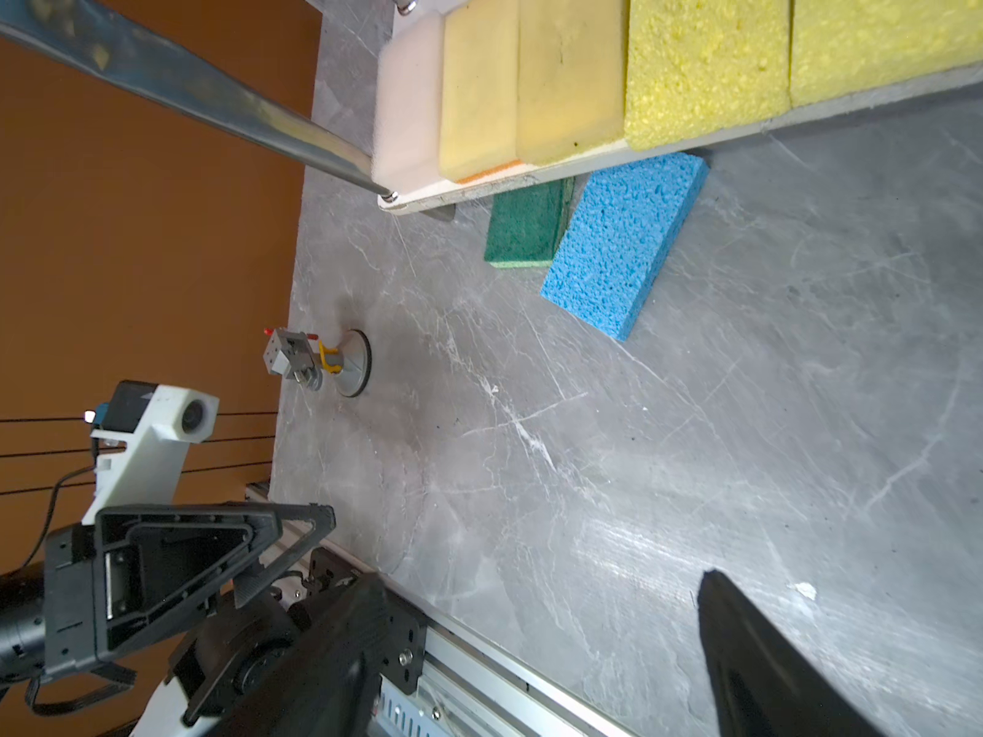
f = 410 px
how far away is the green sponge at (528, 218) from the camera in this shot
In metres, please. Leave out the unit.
0.332
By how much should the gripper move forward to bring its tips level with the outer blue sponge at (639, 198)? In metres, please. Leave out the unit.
0.237
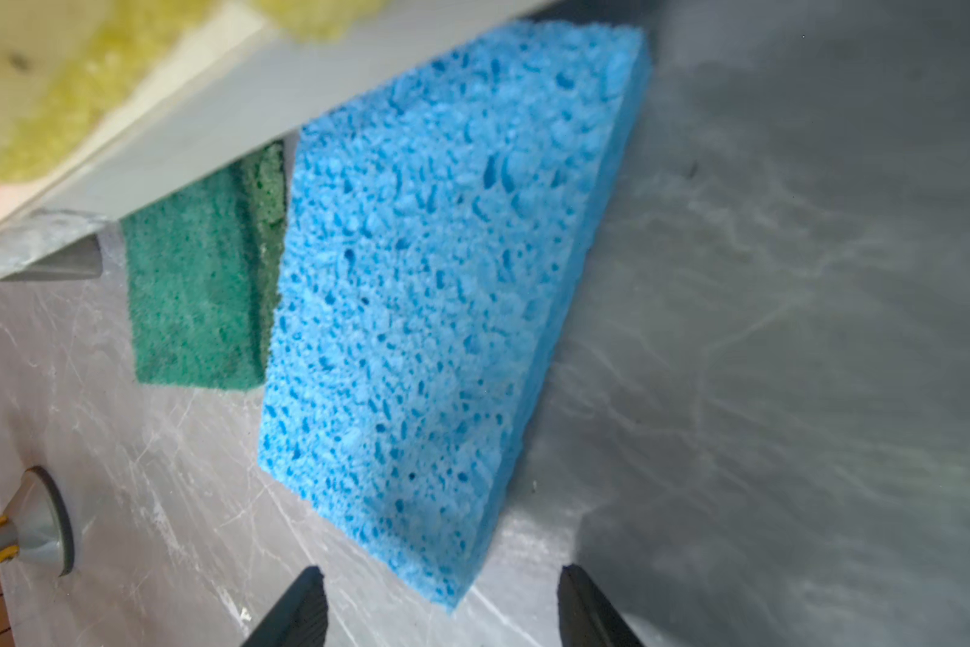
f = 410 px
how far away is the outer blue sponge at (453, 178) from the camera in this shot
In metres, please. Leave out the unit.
0.086
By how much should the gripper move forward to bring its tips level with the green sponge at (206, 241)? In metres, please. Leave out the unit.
0.066
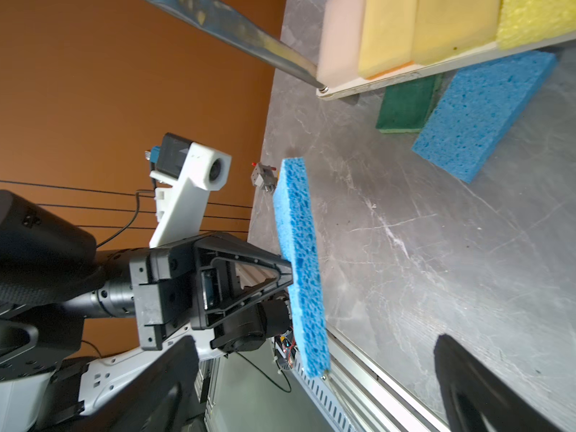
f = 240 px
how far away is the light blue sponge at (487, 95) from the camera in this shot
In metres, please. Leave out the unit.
0.247
